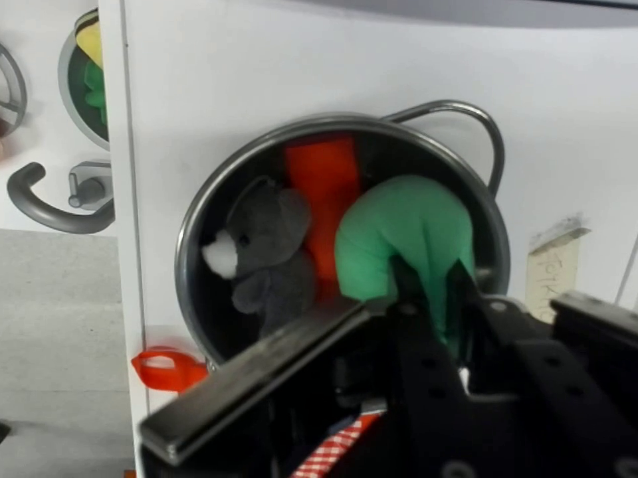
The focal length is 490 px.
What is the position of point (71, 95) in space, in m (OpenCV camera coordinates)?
(-0.288, -0.168, 0.583)

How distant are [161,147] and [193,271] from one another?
0.07 m

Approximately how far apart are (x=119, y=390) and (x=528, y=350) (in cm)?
139.9

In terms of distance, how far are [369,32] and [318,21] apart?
0.068 ft

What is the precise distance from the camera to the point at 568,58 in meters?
0.20

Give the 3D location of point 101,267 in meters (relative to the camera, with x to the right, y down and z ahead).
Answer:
(-0.516, 0.069, 1.187)

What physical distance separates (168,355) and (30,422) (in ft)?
4.61

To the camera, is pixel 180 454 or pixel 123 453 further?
pixel 123 453

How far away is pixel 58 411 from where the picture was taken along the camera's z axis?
53.36 inches

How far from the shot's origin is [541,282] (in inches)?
9.08

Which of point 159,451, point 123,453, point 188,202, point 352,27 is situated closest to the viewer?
point 159,451

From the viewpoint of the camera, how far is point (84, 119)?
0.59 metres

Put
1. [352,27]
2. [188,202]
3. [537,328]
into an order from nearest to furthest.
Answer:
[537,328]
[352,27]
[188,202]

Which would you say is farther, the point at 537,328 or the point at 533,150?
the point at 533,150

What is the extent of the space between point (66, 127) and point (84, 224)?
18.0cm

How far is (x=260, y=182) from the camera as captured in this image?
0.601 feet

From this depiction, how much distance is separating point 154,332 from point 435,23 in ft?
0.64

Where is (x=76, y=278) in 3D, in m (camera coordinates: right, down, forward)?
(-0.579, 0.095, 1.201)

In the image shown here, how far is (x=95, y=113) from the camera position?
596mm

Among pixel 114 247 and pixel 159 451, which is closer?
pixel 159 451

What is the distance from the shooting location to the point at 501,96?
0.665ft

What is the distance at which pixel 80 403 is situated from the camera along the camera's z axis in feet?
4.40

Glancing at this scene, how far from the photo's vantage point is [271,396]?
0.10 m
